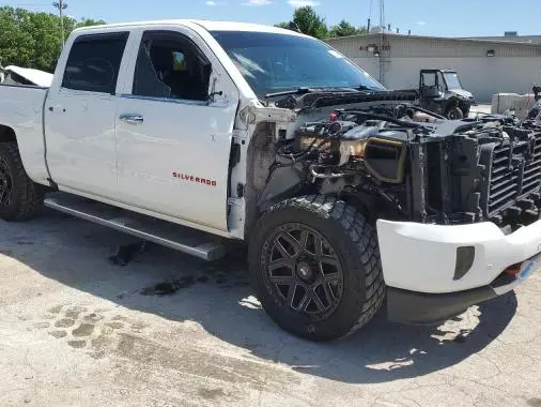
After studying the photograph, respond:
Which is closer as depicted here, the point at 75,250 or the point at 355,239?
the point at 355,239

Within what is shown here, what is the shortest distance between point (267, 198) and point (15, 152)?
11.2 feet

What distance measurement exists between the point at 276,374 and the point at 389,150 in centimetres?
144

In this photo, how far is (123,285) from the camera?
15.5ft

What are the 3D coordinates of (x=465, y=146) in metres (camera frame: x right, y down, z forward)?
(1.12, -0.33, 3.35)

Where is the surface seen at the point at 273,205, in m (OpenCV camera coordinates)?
(0.02, 0.01, 3.98)

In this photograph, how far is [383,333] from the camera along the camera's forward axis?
3961 millimetres

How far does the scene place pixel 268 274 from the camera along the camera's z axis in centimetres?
385

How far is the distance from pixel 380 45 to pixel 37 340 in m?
40.7

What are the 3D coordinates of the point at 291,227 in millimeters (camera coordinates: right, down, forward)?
(131, 151, 3671)

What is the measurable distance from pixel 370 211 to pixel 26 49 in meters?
75.8

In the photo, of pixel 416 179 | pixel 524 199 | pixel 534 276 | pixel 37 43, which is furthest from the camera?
pixel 37 43

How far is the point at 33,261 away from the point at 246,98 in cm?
267

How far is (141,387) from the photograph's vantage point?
322 cm

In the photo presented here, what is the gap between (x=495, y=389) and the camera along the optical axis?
3.28 meters

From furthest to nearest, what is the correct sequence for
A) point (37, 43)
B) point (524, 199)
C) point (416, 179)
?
point (37, 43) → point (524, 199) → point (416, 179)

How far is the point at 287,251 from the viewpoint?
377 centimetres

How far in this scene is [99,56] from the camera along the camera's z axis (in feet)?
16.6

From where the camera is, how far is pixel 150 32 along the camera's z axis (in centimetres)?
463

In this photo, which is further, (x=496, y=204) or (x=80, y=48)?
(x=80, y=48)

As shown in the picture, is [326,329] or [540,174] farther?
[540,174]

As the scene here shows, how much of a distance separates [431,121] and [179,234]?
2131 millimetres

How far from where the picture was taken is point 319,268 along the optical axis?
11.9 feet
